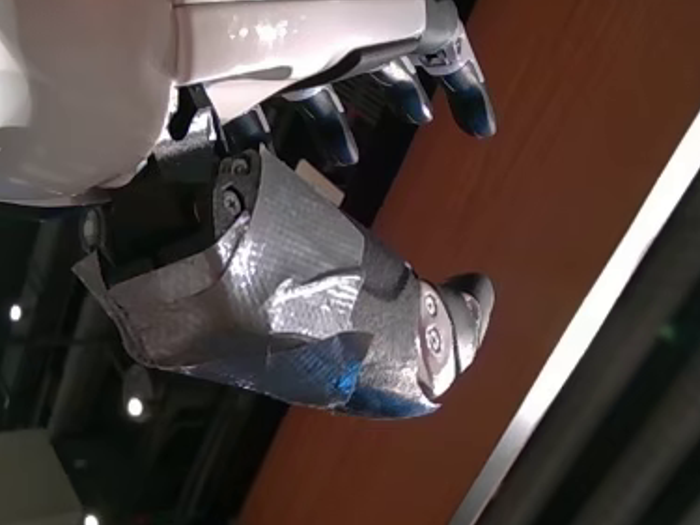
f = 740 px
Find the distance between the spot at pixel 626,510 and the camera.
Answer: 2.821m
Could you figure out which of the spot at pixel 557,262 and the spot at pixel 295,469 is farther away?
Answer: the spot at pixel 295,469
For this photo, is the spot at pixel 437,438 or the spot at pixel 570,314 closer to the camera?
Answer: the spot at pixel 570,314
I'd like the distance from the camera to the spot at pixel 518,425.
Answer: 0.654m
Kindly provide the distance between the spot at pixel 570,314 and the spot at pixel 518,425.
Answer: 0.115m
Tell me the distance from the viewpoint to the spot at pixel 585,92.
Answer: 0.616m
